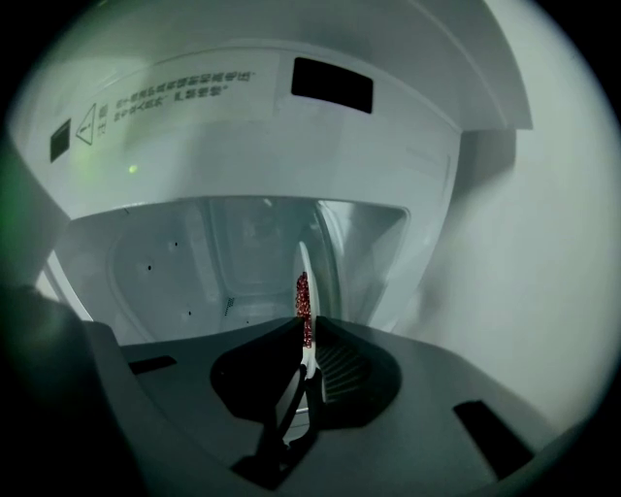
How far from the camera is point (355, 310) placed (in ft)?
0.352

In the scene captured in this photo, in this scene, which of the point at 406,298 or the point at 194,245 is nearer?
the point at 406,298

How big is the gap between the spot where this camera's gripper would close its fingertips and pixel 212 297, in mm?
269

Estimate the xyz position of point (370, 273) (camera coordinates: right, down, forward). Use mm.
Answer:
(41, 18, 95)

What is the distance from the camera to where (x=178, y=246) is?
0.177m

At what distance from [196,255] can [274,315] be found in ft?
0.712

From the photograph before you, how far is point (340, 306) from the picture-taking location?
0.377 feet

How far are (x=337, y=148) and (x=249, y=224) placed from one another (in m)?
0.246

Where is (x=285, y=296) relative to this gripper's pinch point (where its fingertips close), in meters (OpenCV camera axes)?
(-0.056, 0.073, 0.256)

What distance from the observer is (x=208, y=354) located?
0.046m

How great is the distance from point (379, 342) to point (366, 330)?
1.4 centimetres

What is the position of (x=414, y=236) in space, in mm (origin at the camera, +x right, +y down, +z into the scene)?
(46, -5, 57)

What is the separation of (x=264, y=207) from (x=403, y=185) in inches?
9.04

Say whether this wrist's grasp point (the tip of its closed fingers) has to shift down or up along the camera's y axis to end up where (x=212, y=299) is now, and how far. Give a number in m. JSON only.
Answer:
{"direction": "down", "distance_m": 0.059}

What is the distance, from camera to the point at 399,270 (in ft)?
0.211

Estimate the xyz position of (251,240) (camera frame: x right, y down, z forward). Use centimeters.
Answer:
(-11.1, -1.4, 26.8)

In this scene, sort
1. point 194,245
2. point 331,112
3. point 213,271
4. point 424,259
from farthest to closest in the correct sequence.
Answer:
point 213,271 → point 194,245 → point 424,259 → point 331,112

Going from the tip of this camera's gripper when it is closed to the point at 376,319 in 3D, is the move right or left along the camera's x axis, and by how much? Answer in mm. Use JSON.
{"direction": "right", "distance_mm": 47}

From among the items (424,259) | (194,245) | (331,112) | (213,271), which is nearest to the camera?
(331,112)

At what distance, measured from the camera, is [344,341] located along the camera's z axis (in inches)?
2.72

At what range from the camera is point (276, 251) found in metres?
0.287

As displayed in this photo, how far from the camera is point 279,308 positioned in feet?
1.128

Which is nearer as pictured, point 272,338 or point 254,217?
point 272,338

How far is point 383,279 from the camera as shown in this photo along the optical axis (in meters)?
0.069

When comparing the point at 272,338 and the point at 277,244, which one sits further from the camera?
the point at 277,244

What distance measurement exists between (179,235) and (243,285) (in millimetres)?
186
